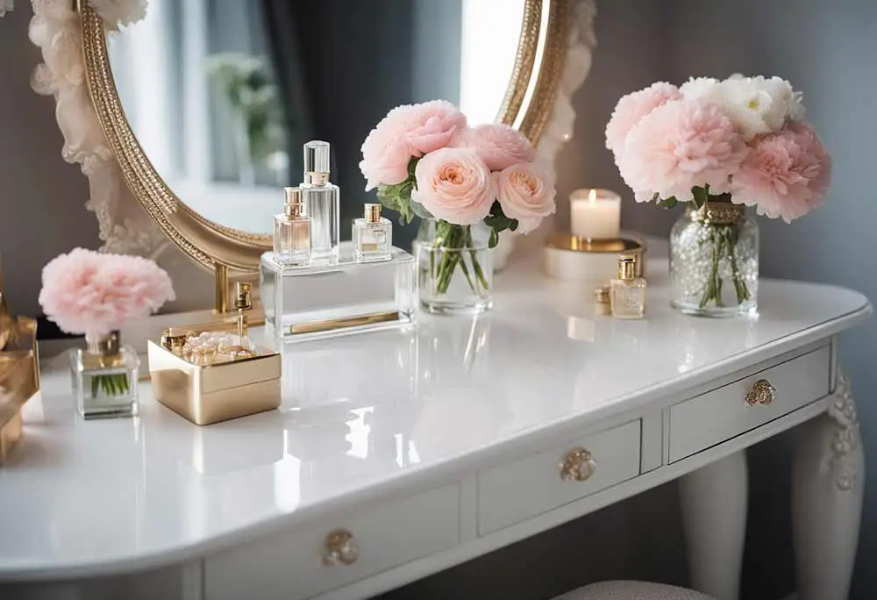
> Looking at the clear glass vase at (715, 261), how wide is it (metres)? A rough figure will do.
The clear glass vase at (715, 261): about 0.1 meters.
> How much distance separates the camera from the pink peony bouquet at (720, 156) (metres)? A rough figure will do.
That's 1.9 meters.
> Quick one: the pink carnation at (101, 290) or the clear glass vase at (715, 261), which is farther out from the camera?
It would be the clear glass vase.
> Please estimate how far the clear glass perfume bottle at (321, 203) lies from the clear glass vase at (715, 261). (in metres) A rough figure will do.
approx 0.5 meters
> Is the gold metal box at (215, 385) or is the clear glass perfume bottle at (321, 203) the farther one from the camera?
The clear glass perfume bottle is deeper.
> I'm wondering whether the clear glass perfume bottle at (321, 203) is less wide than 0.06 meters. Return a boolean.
True
